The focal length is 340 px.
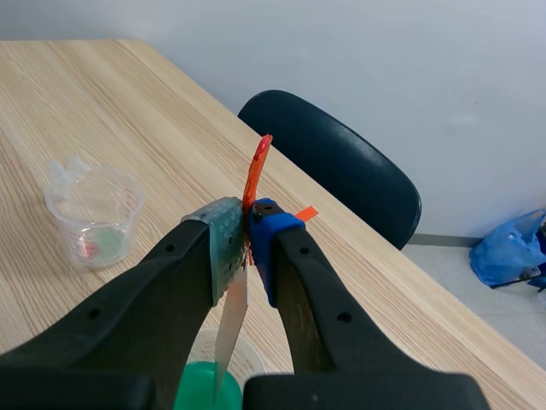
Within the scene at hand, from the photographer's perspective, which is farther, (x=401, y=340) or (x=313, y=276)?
(x=401, y=340)

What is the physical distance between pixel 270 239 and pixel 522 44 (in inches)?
51.63

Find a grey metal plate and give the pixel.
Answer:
[231,329]

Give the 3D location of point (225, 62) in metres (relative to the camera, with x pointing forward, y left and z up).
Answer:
(0.917, 0.144, 0.387)

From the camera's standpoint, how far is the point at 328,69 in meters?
0.985

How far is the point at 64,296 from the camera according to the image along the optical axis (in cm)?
35.1

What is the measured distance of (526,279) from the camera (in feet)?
5.772

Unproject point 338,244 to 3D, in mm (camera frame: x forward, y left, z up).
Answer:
(537, -97, -67)

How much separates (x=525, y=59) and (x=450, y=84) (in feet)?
0.820

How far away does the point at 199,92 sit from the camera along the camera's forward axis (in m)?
0.747

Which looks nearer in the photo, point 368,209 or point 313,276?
point 313,276

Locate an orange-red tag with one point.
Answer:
[256,166]

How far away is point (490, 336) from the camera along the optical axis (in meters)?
0.501

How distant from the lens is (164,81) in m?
0.736

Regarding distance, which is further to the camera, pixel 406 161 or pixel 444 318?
pixel 406 161

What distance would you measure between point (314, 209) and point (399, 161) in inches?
33.56

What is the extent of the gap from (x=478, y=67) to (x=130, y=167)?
110.2 cm

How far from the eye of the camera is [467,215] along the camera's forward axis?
164.7 centimetres

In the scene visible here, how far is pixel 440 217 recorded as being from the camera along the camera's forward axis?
1.623 metres
